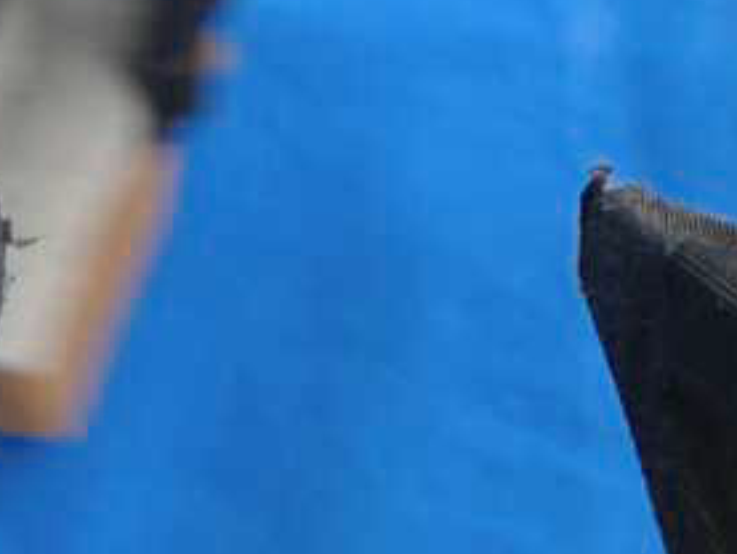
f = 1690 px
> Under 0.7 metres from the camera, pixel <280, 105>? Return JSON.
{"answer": true}
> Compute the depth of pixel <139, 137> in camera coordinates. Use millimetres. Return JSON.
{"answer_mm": 331}
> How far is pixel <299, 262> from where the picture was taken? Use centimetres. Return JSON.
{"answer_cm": 37.3}
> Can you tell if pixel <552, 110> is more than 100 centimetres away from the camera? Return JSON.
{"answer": false}
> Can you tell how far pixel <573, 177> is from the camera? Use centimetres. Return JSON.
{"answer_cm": 39.2}
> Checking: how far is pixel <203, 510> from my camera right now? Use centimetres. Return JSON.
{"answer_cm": 34.1}
